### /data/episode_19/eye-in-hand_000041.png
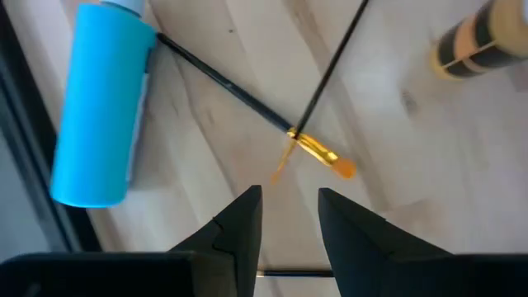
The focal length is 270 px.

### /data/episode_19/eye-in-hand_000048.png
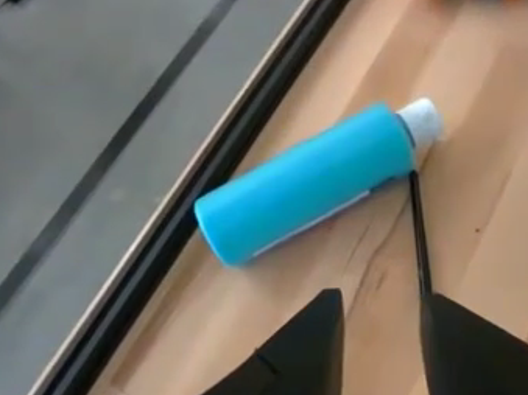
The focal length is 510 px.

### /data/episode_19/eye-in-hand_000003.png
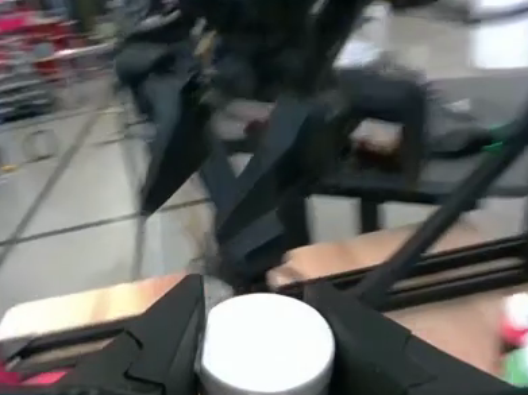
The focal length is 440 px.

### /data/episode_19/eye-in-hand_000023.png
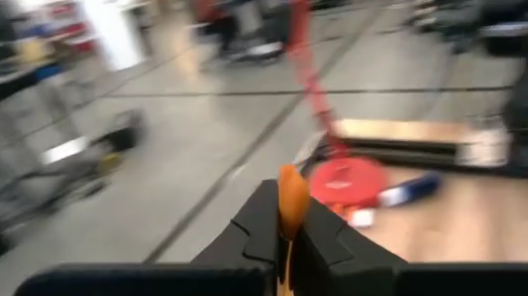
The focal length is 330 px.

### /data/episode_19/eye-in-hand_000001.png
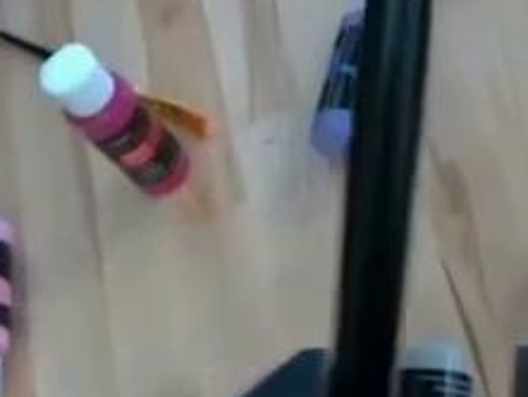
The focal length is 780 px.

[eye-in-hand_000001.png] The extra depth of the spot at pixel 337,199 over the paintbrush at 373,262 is 32.2 cm.
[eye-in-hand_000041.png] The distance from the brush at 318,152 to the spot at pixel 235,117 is 6.8 cm.
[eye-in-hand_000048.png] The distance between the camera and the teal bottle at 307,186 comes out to 30.4 cm.
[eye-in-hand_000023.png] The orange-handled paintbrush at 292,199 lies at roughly 8.8 cm from the camera.
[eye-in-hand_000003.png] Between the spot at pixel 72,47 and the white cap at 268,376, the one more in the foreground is the white cap at 268,376.
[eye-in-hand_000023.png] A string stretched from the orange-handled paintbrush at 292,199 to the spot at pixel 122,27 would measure 583.0 cm.
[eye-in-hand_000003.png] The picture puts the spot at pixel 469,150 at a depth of 77.1 cm.
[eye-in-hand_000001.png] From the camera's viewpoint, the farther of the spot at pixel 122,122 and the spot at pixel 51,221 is the spot at pixel 51,221.
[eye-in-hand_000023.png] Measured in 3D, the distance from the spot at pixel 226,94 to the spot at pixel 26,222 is 221.5 cm.
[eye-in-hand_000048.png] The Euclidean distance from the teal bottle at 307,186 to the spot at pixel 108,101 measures 167.8 cm.
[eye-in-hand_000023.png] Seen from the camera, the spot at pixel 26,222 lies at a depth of 237.2 cm.
